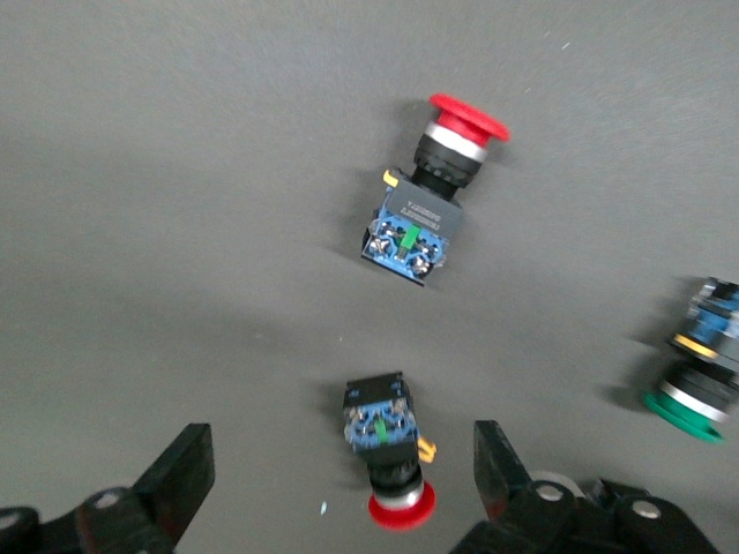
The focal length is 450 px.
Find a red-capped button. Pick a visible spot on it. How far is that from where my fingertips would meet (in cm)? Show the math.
Where the fingertips would meet: at (345, 451), depth ≈ 16.4 cm
Red-capped button: at (460, 118), depth ≈ 18.2 cm
Forward = object depth − fingertip depth = 18.2 − 16.4 = 1.8 cm
Right of the fingertips ≈ 4.6 cm
Down from the fingertips ≈ -12.9 cm
Total distance = √(forward² + right² + down²) = √(1.8² + 4.6² + (-12.9)²) = 13.8 cm
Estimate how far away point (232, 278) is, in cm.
23.3
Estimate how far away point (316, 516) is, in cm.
27.8
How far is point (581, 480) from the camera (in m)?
0.269
